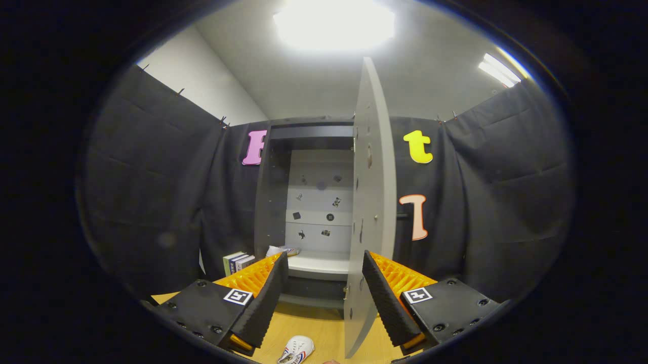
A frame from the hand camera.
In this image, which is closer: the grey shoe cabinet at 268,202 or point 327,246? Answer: The grey shoe cabinet at 268,202 is nearer.
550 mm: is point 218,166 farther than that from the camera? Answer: yep
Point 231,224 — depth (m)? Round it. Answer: Roughly 0.89 m.
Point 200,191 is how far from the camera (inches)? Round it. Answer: That's 35 in.
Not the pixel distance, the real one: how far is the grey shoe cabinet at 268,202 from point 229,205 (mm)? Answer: Around 527 mm.
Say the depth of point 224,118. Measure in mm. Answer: The depth is 1136 mm.
